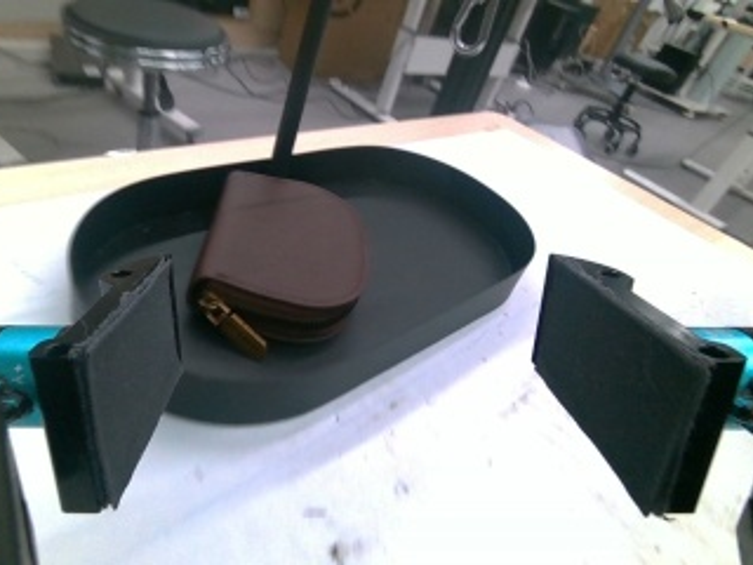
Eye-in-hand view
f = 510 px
> the brown pouch how wide
I need it in centimetres.
7.9 cm wide.
> Which is the more distant of the brown pouch and the black oval tray?
The black oval tray is the farther one.
